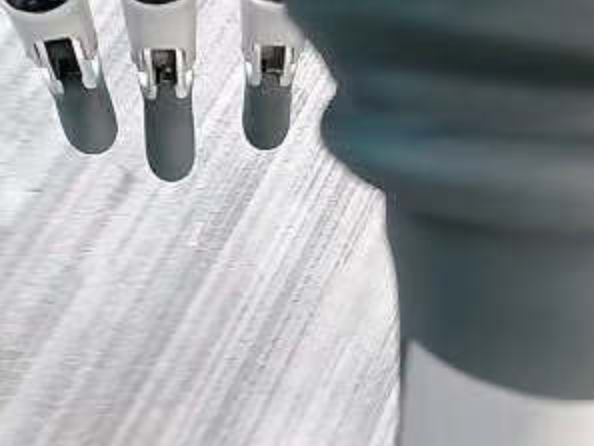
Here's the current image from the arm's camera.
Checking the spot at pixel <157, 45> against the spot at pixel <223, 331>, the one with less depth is the spot at pixel <157, 45>.
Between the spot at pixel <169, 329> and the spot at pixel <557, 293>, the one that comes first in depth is the spot at pixel <557, 293>.
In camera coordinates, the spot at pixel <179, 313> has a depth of 582 mm.
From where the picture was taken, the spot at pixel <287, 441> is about 645 mm away.
